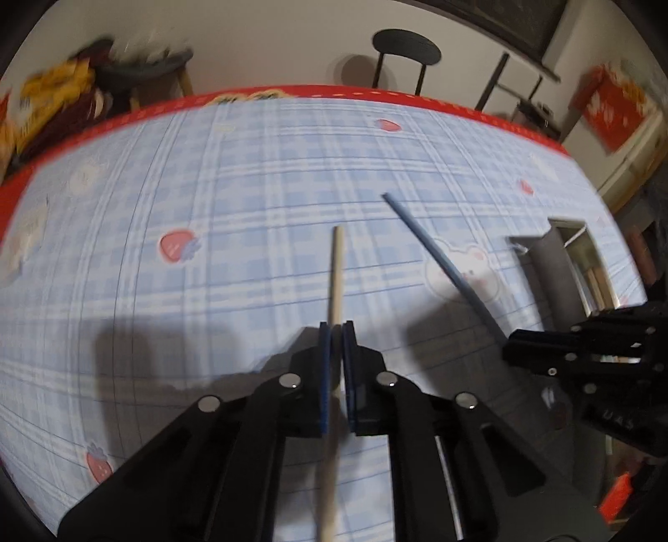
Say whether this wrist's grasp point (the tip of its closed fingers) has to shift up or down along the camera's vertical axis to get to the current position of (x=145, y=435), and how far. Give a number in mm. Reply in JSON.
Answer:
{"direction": "down", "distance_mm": 55}

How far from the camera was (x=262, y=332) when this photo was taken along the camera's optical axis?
12.6 cm

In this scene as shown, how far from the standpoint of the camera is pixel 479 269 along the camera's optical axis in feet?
0.55

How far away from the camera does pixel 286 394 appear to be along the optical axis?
0.07m

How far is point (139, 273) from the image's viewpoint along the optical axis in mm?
128

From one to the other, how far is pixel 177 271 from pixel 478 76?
1445 mm

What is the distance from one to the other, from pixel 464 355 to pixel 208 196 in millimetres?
198

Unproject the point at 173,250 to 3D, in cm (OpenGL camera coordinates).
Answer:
(-10.0, 1.1, -13.8)

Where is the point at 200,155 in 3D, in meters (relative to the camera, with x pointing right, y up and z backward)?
(-0.112, 0.094, -0.179)

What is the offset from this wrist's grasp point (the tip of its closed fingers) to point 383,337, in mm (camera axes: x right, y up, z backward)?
(27, -3, -4)

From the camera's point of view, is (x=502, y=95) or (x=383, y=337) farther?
(x=502, y=95)

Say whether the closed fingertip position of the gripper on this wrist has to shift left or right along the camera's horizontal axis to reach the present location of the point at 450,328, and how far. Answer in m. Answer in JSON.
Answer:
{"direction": "right", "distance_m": 0.071}

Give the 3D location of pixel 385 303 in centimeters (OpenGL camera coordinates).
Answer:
(2.9, -2.0, -14.4)

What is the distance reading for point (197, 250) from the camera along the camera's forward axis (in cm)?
14.1

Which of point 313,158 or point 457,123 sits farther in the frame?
point 457,123

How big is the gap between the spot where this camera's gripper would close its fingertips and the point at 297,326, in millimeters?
19

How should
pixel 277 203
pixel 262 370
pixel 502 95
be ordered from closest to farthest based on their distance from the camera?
pixel 262 370 → pixel 277 203 → pixel 502 95

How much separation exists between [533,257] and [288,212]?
8.36 inches

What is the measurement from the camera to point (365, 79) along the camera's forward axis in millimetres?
869

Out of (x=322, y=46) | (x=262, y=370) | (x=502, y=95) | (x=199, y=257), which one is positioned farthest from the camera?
(x=502, y=95)

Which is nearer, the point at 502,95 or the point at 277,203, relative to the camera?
the point at 277,203

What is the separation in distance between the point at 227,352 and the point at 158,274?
66 mm

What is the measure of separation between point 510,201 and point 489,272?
0.11 meters

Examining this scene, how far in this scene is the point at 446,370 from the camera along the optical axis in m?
0.13

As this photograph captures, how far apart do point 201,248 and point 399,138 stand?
20.5 cm

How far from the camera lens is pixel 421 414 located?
0.06 metres

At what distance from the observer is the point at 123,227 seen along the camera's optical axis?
0.457 feet
